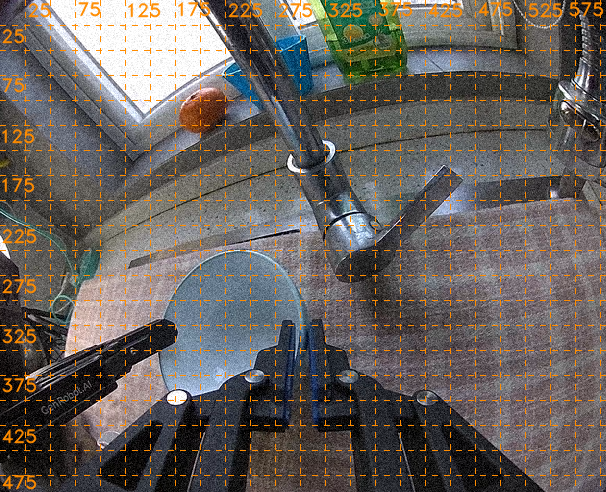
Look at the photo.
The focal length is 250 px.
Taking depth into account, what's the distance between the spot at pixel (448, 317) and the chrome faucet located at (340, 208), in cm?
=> ~10.6 centimetres
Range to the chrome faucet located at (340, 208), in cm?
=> ~17.0 centimetres
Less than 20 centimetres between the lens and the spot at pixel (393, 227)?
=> Yep
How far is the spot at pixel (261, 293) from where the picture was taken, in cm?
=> ~15.1 centimetres
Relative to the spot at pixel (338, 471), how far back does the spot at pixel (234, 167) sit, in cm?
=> ~22.6 centimetres
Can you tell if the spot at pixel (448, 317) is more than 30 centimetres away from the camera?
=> Nope
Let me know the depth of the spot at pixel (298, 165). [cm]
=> ~16.6 centimetres
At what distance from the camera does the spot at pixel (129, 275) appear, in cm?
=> ~31.9 centimetres
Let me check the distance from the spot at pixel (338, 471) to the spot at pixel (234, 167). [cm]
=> ~36.8 centimetres
